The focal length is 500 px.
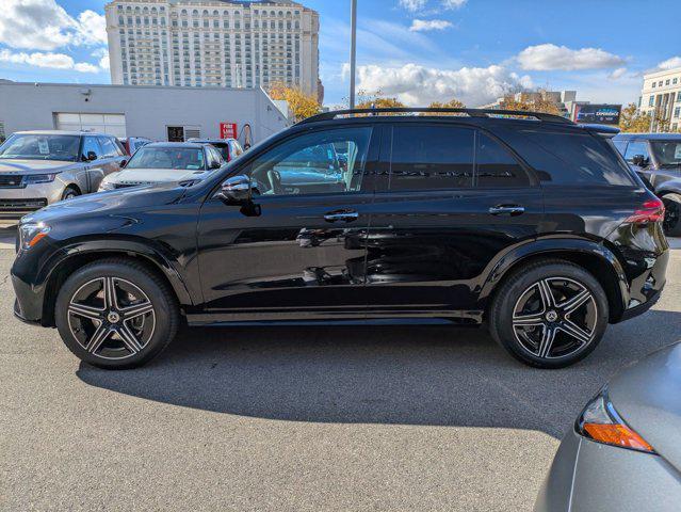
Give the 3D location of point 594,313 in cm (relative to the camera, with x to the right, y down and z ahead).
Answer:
(185, 42, 362)

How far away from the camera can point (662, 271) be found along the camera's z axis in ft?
12.4

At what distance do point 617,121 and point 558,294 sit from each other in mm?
73471

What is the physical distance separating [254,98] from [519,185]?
34333mm

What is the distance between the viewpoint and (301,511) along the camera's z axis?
2240mm

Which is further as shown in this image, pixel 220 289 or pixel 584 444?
pixel 220 289

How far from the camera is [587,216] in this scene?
11.6ft

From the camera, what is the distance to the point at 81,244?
3.41m

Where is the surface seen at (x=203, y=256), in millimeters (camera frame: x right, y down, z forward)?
(-950, 4, 3430)

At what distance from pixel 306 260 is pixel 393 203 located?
0.74 m

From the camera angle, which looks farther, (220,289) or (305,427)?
(220,289)

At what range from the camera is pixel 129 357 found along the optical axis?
11.7ft

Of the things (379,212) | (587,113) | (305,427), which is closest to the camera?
(305,427)

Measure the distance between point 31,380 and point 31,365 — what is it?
270mm

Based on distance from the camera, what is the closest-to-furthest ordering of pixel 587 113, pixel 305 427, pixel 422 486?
pixel 422 486 → pixel 305 427 → pixel 587 113

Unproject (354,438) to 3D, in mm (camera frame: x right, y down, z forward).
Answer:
(78, 1034, 2809)

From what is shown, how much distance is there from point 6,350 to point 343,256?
280 centimetres

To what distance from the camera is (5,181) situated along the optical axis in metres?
8.62

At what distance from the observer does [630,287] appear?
145 inches

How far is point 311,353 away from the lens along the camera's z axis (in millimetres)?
3945

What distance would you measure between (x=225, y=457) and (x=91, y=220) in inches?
74.1

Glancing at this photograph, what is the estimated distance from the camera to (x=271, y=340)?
420 cm

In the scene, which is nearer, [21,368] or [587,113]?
[21,368]
